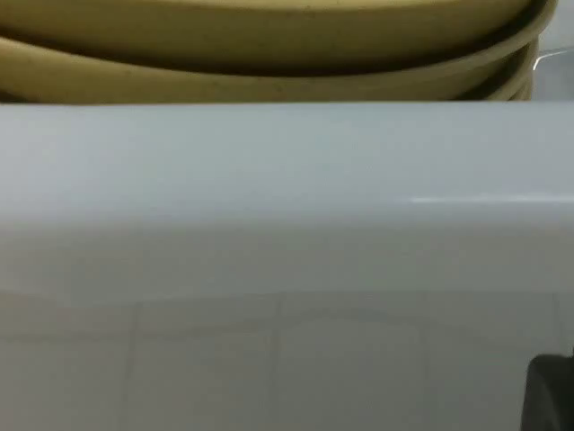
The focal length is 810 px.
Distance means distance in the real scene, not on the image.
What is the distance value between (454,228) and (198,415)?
0.090 m

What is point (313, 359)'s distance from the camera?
16.8 centimetres

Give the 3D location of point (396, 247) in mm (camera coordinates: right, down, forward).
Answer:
(17, 5, 127)

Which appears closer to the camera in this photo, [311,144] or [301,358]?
[311,144]

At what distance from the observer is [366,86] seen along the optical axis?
0.172 metres

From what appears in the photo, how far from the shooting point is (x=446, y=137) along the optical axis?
0.137 meters

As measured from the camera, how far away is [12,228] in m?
0.125

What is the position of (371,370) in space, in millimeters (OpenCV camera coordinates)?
(18, 33, 171)

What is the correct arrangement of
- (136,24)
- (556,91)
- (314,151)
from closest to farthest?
(314,151) → (136,24) → (556,91)

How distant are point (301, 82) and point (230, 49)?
0.016 m

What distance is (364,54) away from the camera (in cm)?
17.2

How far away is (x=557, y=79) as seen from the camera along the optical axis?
0.321m

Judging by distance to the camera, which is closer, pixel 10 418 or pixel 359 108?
pixel 359 108

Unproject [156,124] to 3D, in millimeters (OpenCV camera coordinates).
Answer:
(-22, -16, 140)

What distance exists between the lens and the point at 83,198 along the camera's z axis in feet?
0.413

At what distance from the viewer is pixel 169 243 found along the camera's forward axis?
126 millimetres

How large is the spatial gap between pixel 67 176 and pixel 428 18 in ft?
0.274

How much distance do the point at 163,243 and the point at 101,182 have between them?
1.4 centimetres

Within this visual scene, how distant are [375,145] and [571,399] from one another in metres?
0.053

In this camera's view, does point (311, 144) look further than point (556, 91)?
No

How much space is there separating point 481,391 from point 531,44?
0.300 feet

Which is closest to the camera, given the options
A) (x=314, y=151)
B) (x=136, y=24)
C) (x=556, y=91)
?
(x=314, y=151)

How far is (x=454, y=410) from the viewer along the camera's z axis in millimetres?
184
